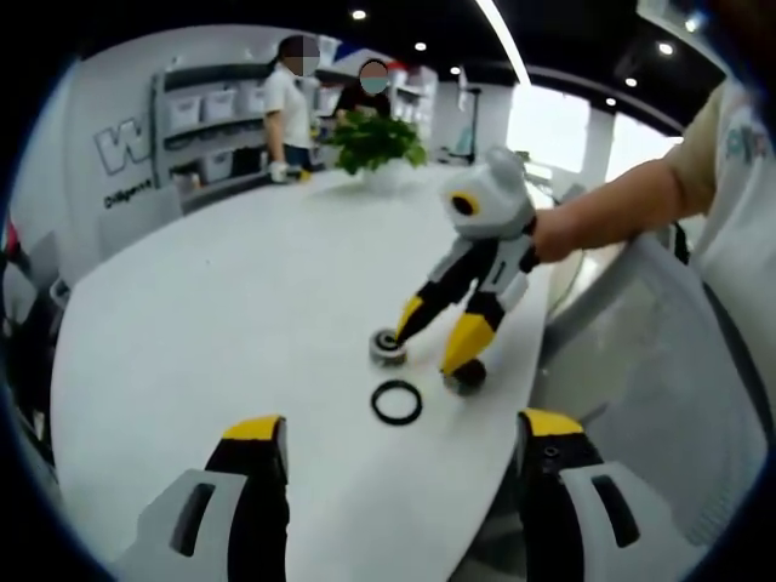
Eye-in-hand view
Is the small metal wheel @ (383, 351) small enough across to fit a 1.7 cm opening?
no

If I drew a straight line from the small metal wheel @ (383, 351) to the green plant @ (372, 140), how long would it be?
The distance from the small metal wheel @ (383, 351) to the green plant @ (372, 140) is 72.6 cm.

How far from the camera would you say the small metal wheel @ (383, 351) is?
The camera sees the small metal wheel @ (383, 351) at a depth of 25.6 cm.

